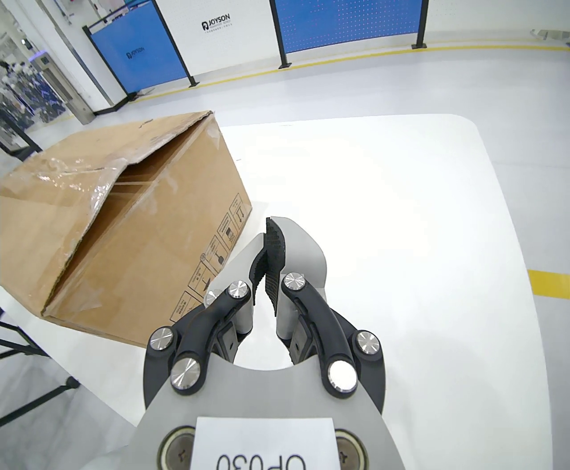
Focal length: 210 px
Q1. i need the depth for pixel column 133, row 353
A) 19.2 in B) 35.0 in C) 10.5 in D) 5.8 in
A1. C) 10.5 in

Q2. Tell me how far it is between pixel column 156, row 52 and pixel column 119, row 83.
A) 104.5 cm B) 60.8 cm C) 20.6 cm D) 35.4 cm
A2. A) 104.5 cm

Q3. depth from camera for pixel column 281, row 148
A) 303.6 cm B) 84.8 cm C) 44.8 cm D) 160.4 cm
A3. C) 44.8 cm

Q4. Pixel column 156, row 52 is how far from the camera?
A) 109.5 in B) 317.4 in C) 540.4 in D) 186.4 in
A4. A) 109.5 in

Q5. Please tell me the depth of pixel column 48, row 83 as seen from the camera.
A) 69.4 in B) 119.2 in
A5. B) 119.2 in

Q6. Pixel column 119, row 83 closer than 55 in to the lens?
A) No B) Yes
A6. A) No

